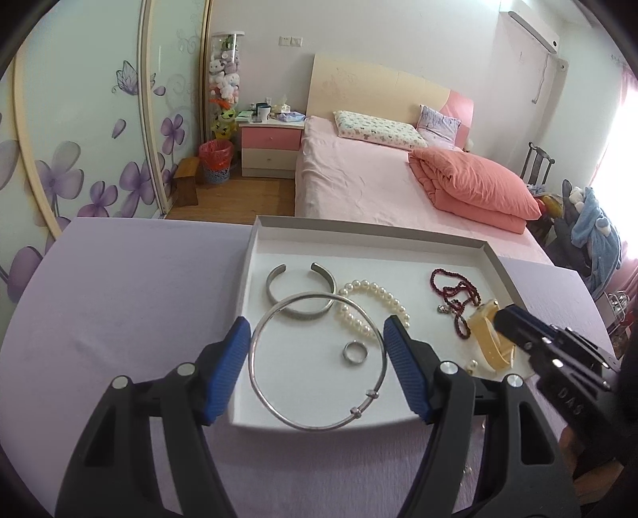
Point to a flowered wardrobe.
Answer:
(79, 140)

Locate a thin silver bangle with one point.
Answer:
[281, 415]

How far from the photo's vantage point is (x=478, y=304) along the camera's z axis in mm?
255

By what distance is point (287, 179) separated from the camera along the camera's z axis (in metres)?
1.83

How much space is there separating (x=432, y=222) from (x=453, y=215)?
0.19 m

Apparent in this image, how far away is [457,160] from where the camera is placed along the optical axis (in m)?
0.99

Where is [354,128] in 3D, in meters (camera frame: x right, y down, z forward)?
(0.239, -0.864, 1.434)

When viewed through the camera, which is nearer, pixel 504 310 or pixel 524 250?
pixel 504 310

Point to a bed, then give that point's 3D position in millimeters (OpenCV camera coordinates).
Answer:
[378, 180], at (291, -384, 1115)

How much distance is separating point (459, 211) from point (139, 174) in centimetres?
166.4

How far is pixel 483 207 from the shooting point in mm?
954

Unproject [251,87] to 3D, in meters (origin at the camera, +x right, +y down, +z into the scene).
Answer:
(-0.532, -1.369, 1.543)

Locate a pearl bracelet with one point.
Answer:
(375, 306)

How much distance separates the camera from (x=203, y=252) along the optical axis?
0.836 feet

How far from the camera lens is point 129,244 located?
0.24 metres

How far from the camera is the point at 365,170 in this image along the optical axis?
1.17 metres

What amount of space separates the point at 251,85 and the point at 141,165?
43.35 inches

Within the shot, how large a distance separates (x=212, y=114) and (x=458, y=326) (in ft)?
6.84

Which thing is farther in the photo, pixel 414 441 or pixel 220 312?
pixel 220 312

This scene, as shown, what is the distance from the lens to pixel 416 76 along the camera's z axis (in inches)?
57.59

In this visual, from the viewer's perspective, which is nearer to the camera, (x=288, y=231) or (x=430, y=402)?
(x=430, y=402)

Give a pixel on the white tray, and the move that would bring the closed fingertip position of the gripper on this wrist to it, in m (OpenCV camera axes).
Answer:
(371,229), offset (0.063, -0.071, 0.152)

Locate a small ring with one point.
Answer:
(354, 352)
